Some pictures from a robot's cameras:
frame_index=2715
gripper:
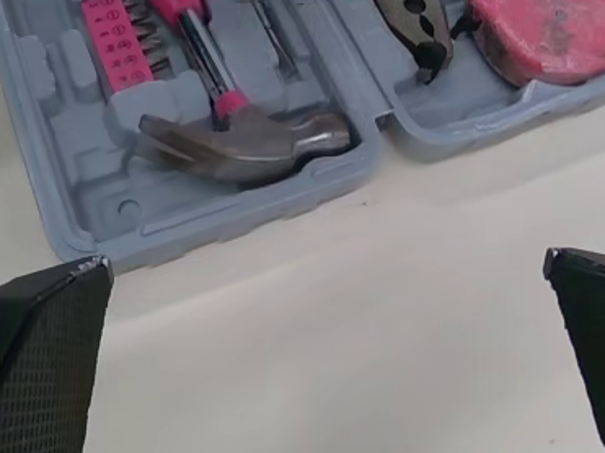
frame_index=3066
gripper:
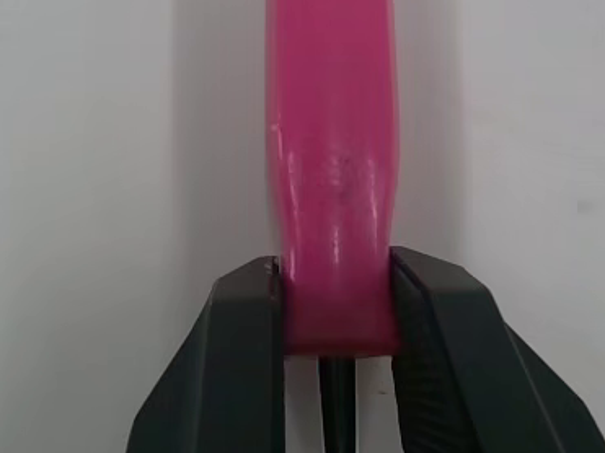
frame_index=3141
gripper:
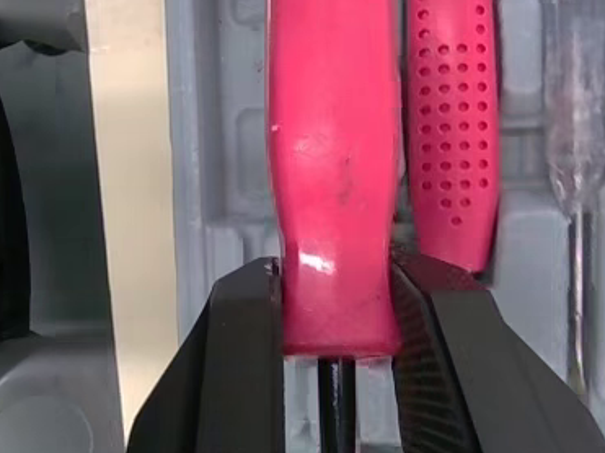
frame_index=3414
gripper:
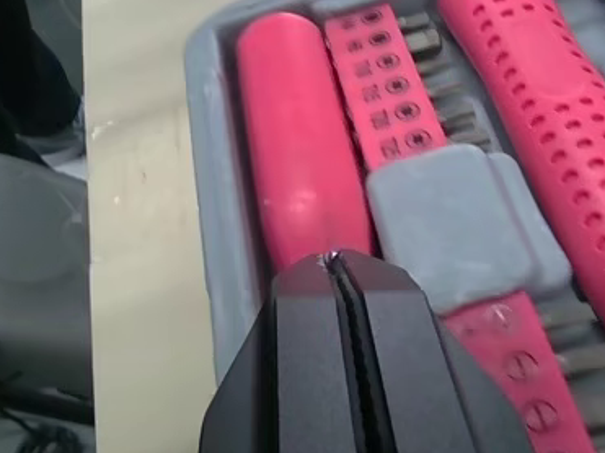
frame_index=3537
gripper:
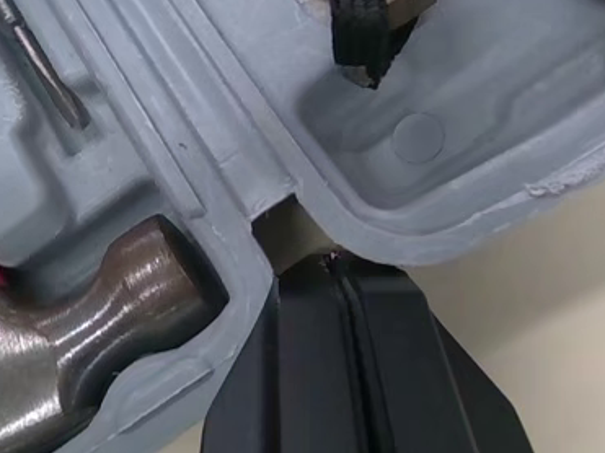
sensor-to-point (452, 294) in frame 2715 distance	236 mm.
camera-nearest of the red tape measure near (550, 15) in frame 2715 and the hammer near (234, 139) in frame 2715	The hammer.
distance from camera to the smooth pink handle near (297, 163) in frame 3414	125 mm.
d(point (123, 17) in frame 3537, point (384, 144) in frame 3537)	46 mm.
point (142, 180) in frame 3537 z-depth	103 mm.
